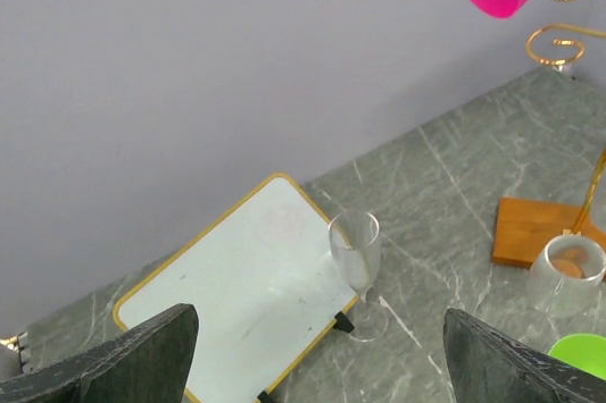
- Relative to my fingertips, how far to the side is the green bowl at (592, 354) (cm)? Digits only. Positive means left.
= -25.8
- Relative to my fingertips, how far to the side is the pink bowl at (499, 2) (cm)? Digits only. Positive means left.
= -13.5
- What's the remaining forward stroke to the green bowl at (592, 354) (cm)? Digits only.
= 12.8
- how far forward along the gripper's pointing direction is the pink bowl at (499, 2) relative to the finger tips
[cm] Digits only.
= 30.2
